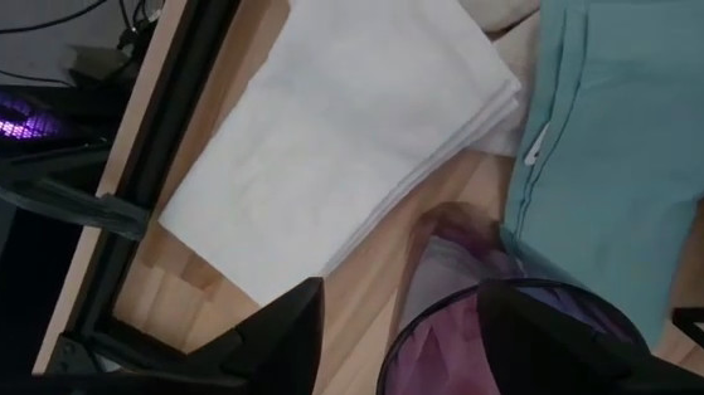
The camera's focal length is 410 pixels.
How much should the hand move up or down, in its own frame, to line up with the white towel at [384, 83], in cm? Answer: up: 5.5 cm
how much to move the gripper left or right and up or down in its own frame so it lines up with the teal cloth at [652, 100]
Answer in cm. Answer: right: 13.1 cm, up: 4.8 cm
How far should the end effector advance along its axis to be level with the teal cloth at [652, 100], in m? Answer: 0.117 m
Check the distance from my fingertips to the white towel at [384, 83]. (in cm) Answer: 15.1 cm
